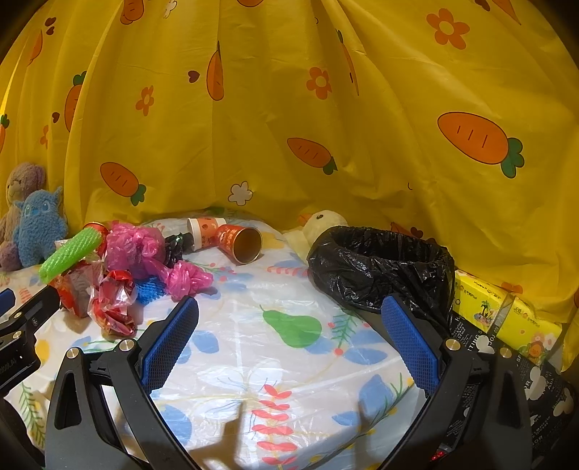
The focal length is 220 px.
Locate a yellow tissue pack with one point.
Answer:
(503,315)

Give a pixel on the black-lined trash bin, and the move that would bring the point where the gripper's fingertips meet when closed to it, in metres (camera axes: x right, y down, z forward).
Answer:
(383, 268), offset (0.121, 0.003, 0.136)

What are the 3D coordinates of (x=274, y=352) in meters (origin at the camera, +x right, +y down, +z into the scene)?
(-0.016, 0.134, 0.234)

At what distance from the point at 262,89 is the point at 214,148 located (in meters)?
0.23

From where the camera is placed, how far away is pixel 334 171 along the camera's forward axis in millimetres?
647

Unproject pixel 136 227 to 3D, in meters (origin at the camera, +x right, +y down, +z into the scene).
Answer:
(-0.283, -0.017, 0.349)

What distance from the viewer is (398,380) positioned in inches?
7.39

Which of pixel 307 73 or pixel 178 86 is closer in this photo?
pixel 178 86

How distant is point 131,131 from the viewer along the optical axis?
443 mm

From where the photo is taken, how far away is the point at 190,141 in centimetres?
45.2

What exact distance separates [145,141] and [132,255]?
1.124ft

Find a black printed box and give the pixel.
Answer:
(548,402)

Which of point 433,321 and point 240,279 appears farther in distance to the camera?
point 240,279

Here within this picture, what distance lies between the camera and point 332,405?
168 mm

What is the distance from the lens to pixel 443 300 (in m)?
0.26

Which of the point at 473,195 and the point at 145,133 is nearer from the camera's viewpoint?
the point at 473,195

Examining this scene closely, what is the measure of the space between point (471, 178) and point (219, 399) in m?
0.48

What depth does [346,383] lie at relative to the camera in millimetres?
193

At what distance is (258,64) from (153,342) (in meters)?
0.67

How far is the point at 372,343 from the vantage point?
9.65 inches
